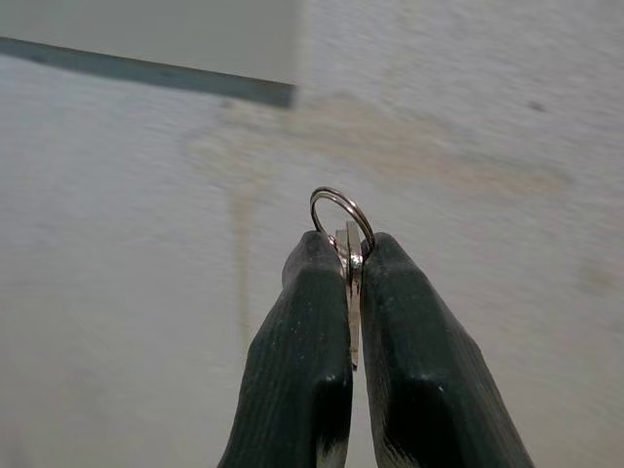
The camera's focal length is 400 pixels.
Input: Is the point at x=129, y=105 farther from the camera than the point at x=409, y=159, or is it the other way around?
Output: point at x=129, y=105
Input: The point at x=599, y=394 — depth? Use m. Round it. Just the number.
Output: 0.19
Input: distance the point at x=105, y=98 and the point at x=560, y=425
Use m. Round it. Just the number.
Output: 0.29
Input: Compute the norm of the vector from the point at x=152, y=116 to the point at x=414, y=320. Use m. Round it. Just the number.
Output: 0.17
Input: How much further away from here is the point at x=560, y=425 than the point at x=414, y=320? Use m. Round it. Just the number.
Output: 0.15
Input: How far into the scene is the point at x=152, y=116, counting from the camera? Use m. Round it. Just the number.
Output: 0.19
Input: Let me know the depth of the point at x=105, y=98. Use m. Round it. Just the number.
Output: 0.19
